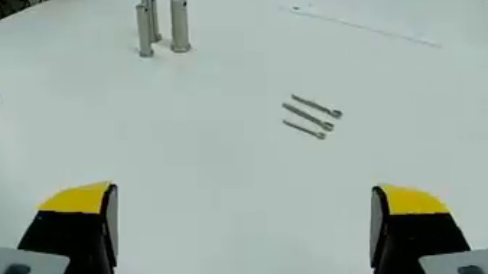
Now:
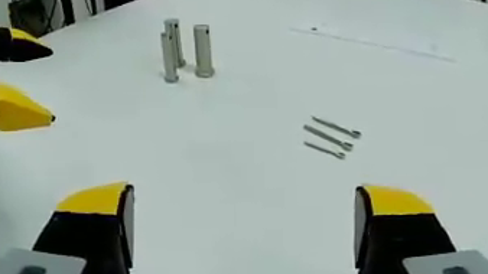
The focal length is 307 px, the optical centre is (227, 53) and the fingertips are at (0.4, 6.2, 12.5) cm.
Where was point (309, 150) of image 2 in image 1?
[289, 130]
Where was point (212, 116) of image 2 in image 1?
[188, 92]
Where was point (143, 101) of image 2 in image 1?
[115, 78]
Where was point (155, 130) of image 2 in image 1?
[126, 107]
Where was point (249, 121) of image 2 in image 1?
[225, 99]
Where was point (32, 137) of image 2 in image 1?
out of view
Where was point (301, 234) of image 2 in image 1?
[281, 219]
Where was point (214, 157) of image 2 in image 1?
[188, 136]
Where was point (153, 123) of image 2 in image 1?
[125, 99]
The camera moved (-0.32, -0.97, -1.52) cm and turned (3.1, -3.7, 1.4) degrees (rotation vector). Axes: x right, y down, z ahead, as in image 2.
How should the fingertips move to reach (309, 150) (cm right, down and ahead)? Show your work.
In image 1: (289, 130)
Lens distortion: small
Without the rotation = (289, 130) rotated by (-3.1, 3.7, -1.4) degrees = (313, 147)
Shift in x = 313 - 309 = 4 px, too small to triangulate
Estimated depth ~ 25.3 cm
Right of the camera ~ 7.2 cm
Down from the camera ~ 8.5 cm
From the fingertips = (right, down, depth) - fingertips = (7.2, 8.5, 25.3) - (0.4, 6.2, 12.5) = (6.8, 2.3, 12.8) cm
Between the fingers? no
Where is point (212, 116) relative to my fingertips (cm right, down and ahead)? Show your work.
In image 1: (188, 92)
Lens distortion: small
Without the rotation = (188, 92) rotated by (-3.1, 3.7, -1.4) degrees = (209, 109)
Shift in y = 109 - 116 = -7 px, too small to triangulate
Estimated depth ~ 30.8 cm
Right of the camera = (x - centre x) * depth / focal length = (212 - 227) * 30.8 / 307 = -1.5 cm
Down from the camera = (y - centre y) * depth / focal length = (116 - 53) * 30.8 / 307 = 6.3 cm
From the fingertips = (right, down, depth) - fingertips = (-1.5, 6.3, 30.8) - (0.4, 6.2, 12.5) = (-1.9, 0.1, 18.3) cm
Between the fingers? no
